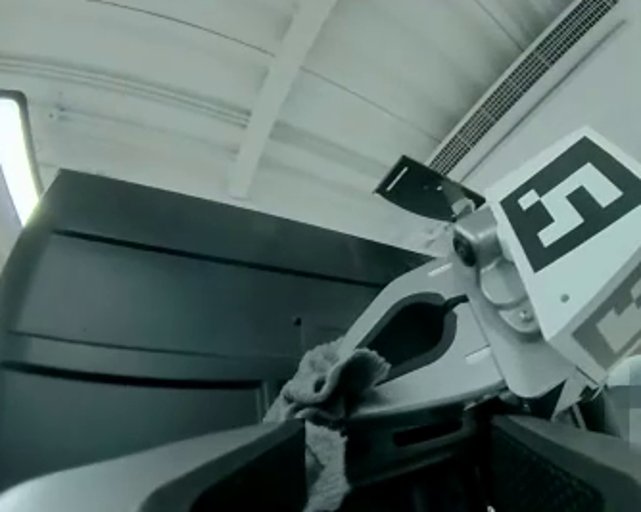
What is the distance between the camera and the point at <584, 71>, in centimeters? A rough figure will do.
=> roughly 95 centimeters
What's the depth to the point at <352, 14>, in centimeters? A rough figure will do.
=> roughly 113 centimeters
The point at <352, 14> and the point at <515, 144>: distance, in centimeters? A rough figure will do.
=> roughly 109 centimeters
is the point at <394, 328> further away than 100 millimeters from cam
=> yes
